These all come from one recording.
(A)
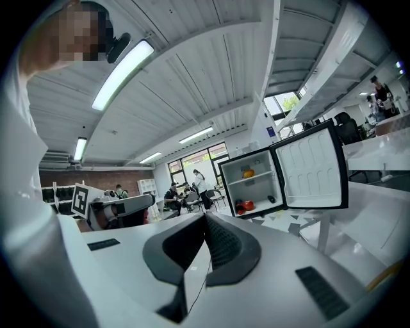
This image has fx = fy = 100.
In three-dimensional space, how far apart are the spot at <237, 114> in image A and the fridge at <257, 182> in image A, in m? Approx. 2.99 m
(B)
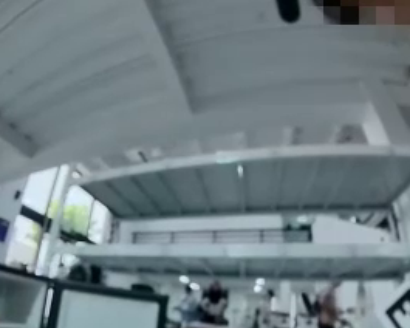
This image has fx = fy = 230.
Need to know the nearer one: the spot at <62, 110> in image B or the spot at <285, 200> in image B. The spot at <285, 200> in image B
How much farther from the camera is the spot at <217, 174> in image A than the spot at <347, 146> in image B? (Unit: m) 3.10 m
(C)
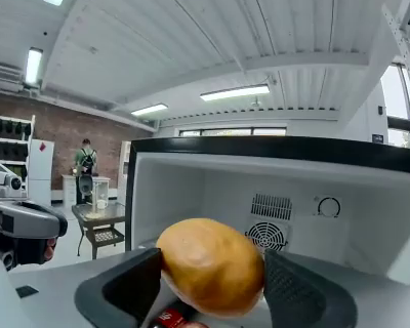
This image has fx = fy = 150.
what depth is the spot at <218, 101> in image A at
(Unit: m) Approx. 2.23 m
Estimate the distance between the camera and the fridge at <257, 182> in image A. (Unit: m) Approx. 0.81 m
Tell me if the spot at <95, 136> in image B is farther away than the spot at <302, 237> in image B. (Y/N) N
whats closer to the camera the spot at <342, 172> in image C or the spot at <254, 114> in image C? The spot at <342, 172> in image C
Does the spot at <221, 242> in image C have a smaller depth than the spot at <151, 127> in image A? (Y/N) Y
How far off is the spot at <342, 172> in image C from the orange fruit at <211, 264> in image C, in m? Approx. 0.13 m
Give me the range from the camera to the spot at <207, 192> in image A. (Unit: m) Approx. 3.28 m
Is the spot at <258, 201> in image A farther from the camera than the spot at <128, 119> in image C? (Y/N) N
